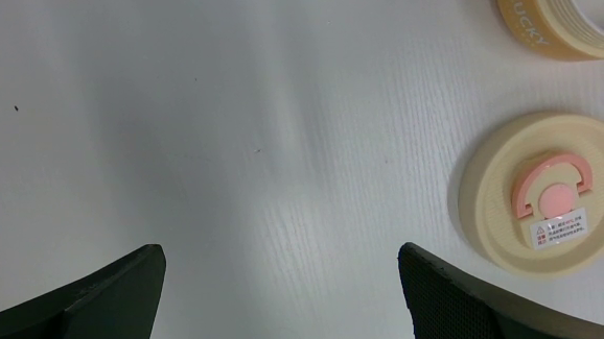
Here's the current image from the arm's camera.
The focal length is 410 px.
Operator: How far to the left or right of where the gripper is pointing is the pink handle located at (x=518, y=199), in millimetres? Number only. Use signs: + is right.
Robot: 159
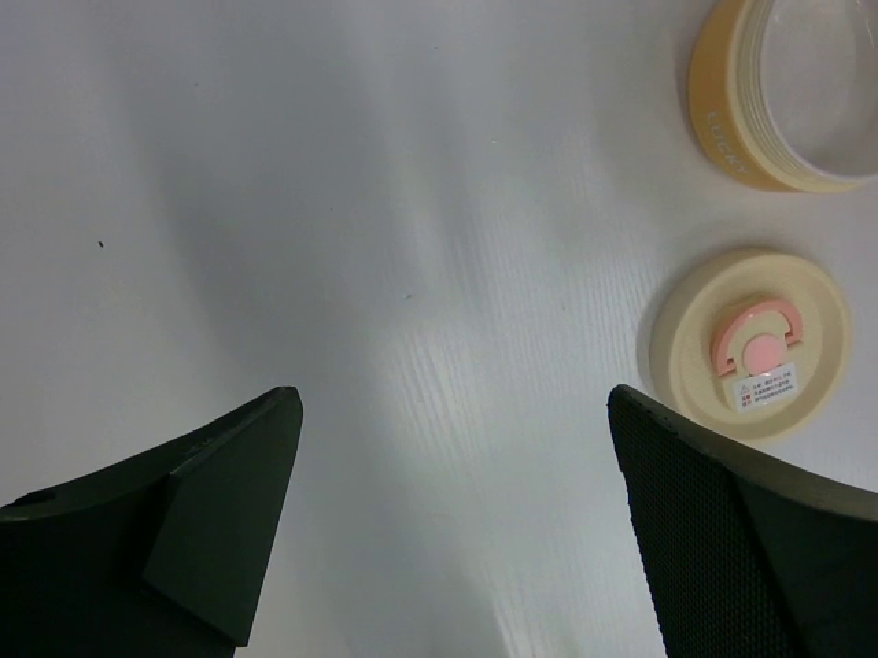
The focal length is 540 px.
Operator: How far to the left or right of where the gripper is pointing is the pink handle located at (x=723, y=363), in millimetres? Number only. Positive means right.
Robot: 154
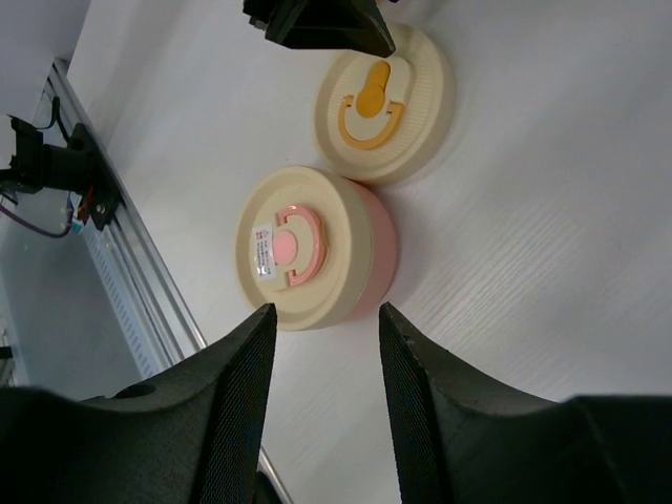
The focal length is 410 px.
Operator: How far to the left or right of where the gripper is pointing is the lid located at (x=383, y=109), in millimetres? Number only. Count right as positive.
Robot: 38
